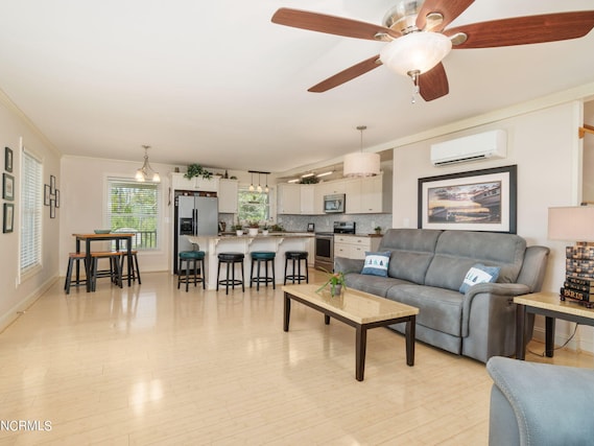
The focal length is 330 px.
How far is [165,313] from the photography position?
13.6 ft

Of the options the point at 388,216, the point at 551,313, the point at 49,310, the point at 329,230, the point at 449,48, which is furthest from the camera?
the point at 329,230

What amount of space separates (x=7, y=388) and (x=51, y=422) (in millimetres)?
682

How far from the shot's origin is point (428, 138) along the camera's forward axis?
4641 mm

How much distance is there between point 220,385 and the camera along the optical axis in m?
2.38

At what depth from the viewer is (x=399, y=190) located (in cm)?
515

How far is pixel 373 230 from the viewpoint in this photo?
724 cm

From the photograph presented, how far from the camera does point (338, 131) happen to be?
4673 millimetres

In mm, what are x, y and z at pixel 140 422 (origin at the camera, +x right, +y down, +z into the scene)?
(-937, 1193, 1939)

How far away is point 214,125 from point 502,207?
147 inches

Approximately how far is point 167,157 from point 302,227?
13.3 feet

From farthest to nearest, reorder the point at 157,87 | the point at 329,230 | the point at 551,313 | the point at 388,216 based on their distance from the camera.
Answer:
the point at 329,230 → the point at 388,216 → the point at 157,87 → the point at 551,313

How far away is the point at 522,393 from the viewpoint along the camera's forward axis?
1.11 m

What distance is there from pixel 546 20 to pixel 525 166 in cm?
247

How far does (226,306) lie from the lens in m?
4.52

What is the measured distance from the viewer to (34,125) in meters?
4.51

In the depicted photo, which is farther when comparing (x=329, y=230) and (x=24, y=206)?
(x=329, y=230)

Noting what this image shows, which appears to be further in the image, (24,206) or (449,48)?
(24,206)

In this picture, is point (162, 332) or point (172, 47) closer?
point (172, 47)

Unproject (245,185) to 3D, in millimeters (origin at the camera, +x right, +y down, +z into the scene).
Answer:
(-1318, -966, 8380)

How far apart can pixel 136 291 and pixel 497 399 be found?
535cm

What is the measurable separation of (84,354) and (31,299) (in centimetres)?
243

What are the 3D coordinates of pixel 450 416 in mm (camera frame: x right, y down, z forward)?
(967, 1218, 2073)
